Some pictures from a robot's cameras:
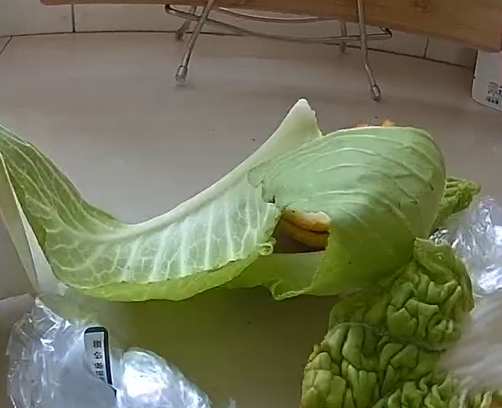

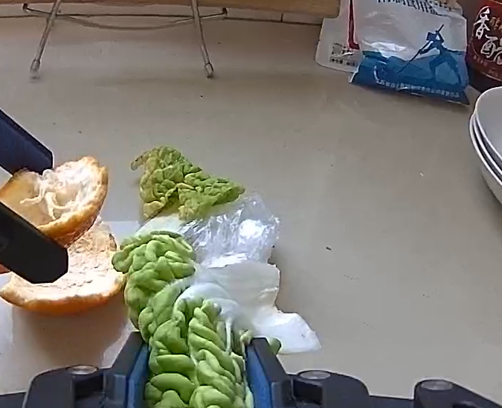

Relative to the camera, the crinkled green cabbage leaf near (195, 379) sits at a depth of 4.6 in.
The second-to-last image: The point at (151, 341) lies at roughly 7.9 in from the camera.
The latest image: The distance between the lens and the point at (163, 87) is 16.7 in.
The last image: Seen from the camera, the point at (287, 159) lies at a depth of 15.0 in.
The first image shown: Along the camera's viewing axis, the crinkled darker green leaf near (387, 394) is 6.3 in out.
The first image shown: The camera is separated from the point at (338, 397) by 6.1 in.
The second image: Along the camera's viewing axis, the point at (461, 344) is 11.3 in out.
